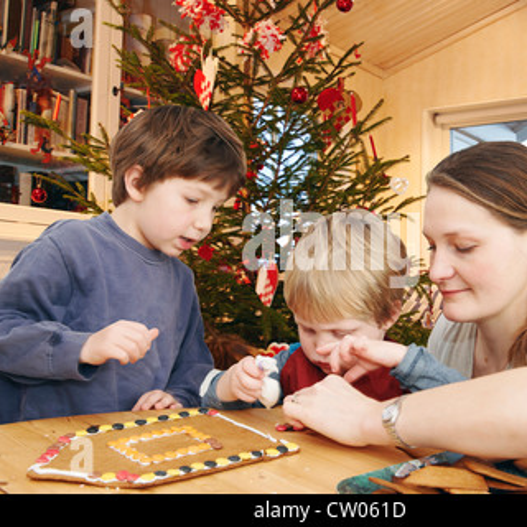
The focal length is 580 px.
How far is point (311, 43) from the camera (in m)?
2.295
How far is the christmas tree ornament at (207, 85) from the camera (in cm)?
189.2
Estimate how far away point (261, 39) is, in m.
2.137
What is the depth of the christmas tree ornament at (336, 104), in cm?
224.8
